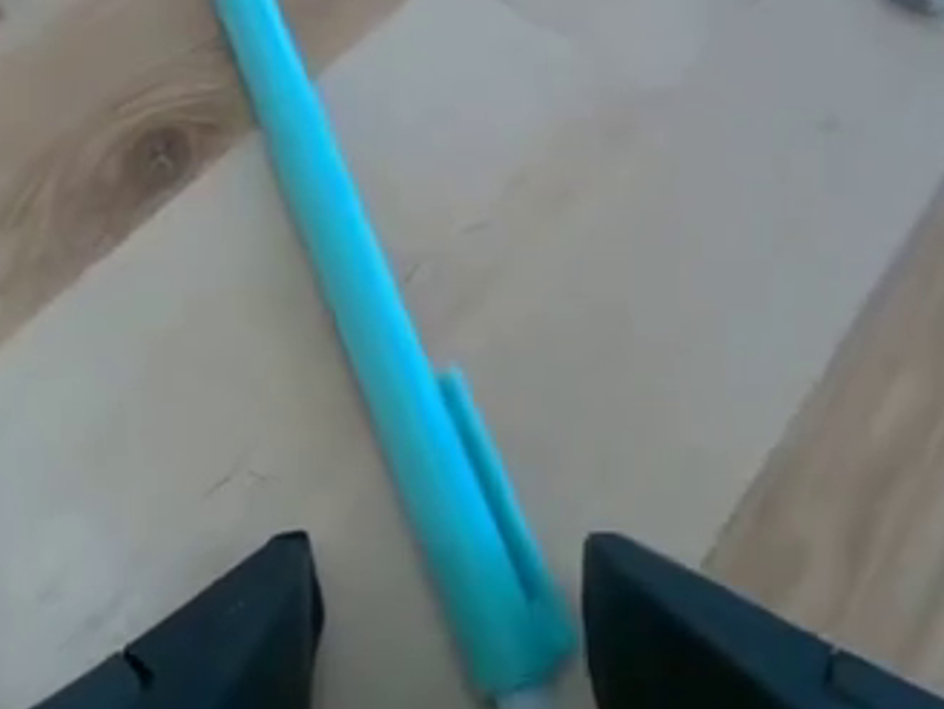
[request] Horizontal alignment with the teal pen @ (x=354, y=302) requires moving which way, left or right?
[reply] left
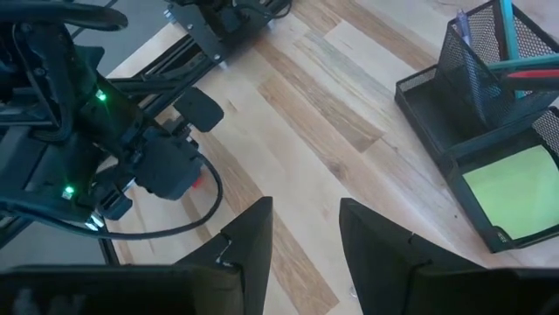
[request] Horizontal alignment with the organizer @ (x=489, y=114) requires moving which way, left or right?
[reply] right
